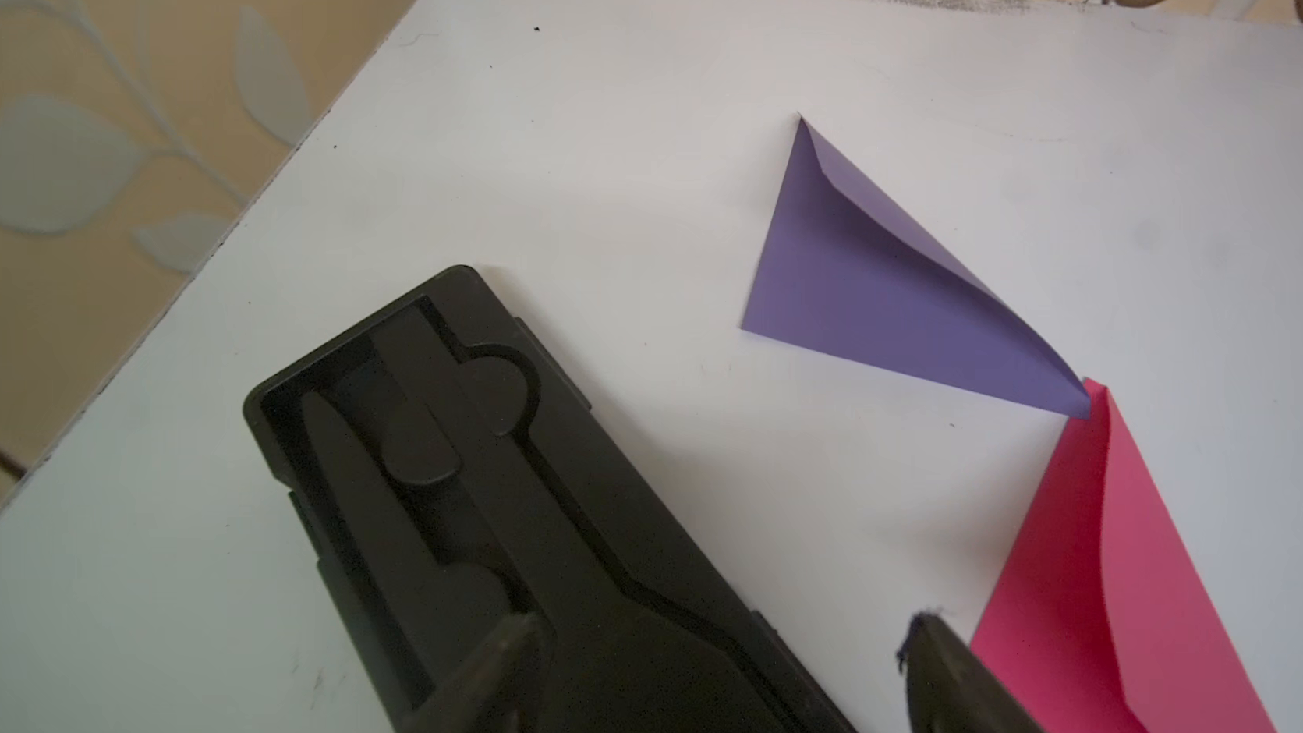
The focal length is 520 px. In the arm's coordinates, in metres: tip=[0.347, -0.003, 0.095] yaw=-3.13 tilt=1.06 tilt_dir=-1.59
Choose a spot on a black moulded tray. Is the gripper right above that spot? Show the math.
Black moulded tray: at (660, 671)
Spot straight below the gripper: (713, 670)
Gap right in the image ≈ -0.015 m
Gap up in the image ≈ -0.001 m
Image right, in the arm's axes = (cos(yaw), sin(yaw)) = (cos(-3.13), sin(-3.13)) = (-1.000, -0.012)
Image up, in the arm's axes = (-sin(yaw), cos(yaw)) = (0.012, -1.000)
Move = gap right × image right + gap up × image up = -0.015 × (-1.000, -0.012) + (-0.001) × (0.012, -1.000) = (0.015, 0.001) m
New position = tip + move = (0.347, -0.003) + (0.015, 0.001) = (0.362, -0.002) m
Length of the move = √(0.015² + 0.001²) = 0.015 m
Lined up (within 0.02 m)? 0.015 < 0.02, so yes
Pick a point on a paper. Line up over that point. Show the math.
Paper: at (1061, 646)
Spot straight below the gripper: (713, 670)
Gap right in the image ≈ 0.113 m
Gap up in the image ≈ 0.006 m
Image right, in the arm's axes = (cos(yaw), sin(yaw)) = (cos(-3.13), sin(-3.13)) = (-1.000, -0.012)
Image up, in the arm's axes = (-sin(yaw), cos(yaw)) = (0.012, -1.000)
Move = gap right × image right + gap up × image up = 0.113 × (-1.000, -0.012) + 0.006 × (0.012, -1.000) = (-0.113, -0.007) m
New position = tip + move = (0.347, -0.003) + (-0.113, -0.007) = (0.234, -0.010) m
Length of the move = √((-0.113)² + (-0.007)²) = 0.113 m
Lined up before moving (within 0.02 m)? 0.113 ≥ 0.02, so no
